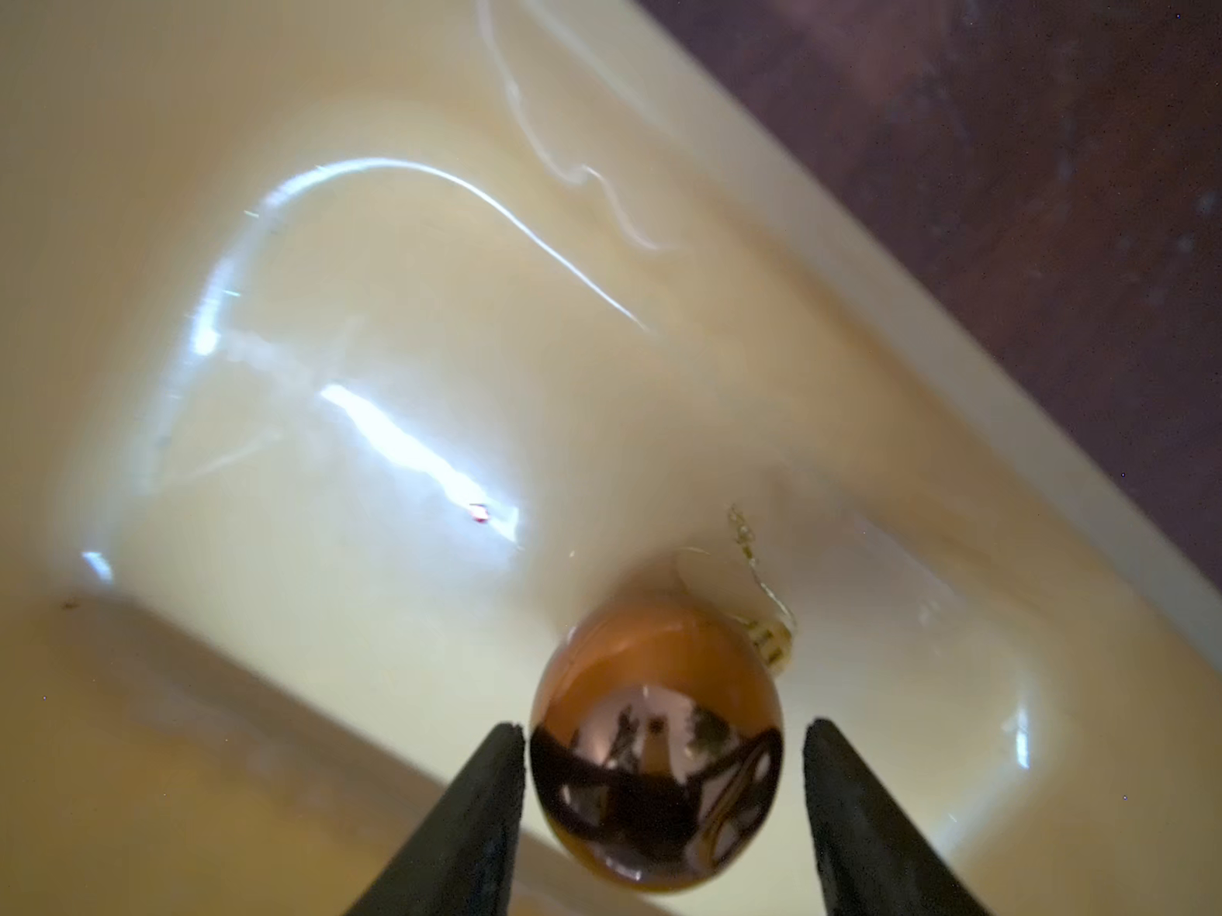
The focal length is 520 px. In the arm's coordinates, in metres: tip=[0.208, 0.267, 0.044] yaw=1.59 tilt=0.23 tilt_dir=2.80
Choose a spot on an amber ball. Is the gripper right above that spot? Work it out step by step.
Amber ball: pixel (656, 749)
Going straight down, the gripper lands at: (671, 754)
Offset right in the picture ≈ -0.003 m
Offset up in the picture ≈ 0.009 m
Picture right, in the arm's axes = (cos(yaw), sin(yaw)) = (cos(1.59), sin(1.59)) = (-0.019, 1.000)
Picture up, in the arm's axes = (-sin(yaw), cos(yaw)) = (-1.000, -0.019)
Move = offset right × picture right + offset up × picture up = -0.003 × (-0.019, 1.000) + 0.009 × (-1.000, -0.019) = (-0.009, -0.003) m
Target = tip + move = (0.208, 0.267) + (-0.009, -0.003) = (0.199, 0.264) m
Length of the move = √((-0.009)² + (-0.003)²) = 0.009 m
Lined up (within 0.02 m)? 0.009 < 0.02, so yes
